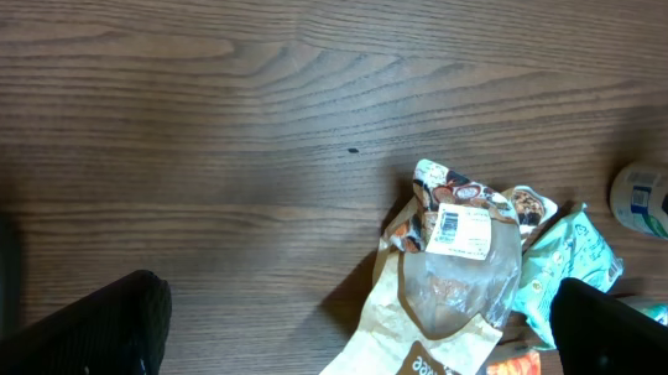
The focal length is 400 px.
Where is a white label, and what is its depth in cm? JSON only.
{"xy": [462, 232], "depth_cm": 29.0}
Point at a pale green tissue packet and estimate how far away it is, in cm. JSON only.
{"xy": [572, 253], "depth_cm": 34.7}
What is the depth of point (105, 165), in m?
0.286
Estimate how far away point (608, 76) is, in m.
0.373
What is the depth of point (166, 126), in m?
0.293
